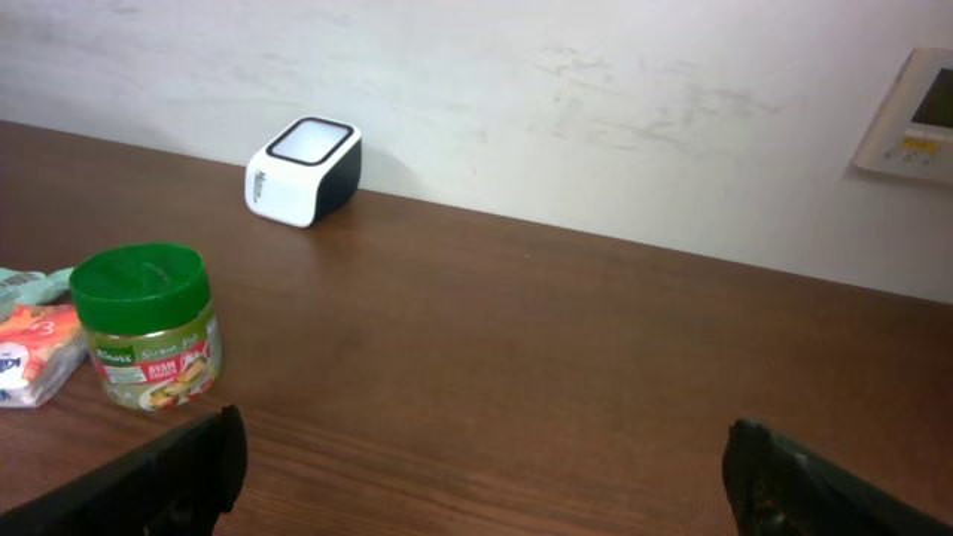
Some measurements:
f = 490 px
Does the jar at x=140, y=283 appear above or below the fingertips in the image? Above.
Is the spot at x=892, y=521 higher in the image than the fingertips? No.
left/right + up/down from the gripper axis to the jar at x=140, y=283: 18.6cm to the left; 4.9cm down.
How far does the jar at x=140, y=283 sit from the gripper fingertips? 25.4cm.
